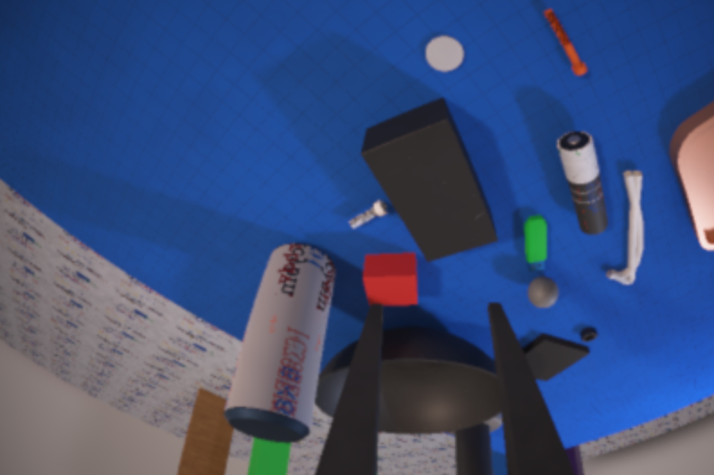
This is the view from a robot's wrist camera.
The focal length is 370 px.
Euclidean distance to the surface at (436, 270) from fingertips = 145 mm
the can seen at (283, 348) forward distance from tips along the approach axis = 20 mm
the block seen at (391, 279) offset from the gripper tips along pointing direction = 87 mm
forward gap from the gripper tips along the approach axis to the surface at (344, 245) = 110 mm
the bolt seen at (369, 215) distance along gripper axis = 101 mm
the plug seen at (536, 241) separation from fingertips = 140 mm
